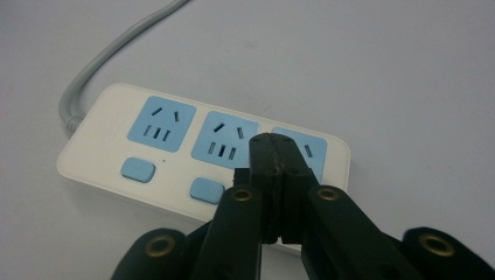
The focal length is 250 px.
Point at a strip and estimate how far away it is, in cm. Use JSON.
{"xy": [175, 152], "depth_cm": 14.9}
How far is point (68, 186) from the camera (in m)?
0.171
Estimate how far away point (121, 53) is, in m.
0.226
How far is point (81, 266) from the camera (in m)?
0.149
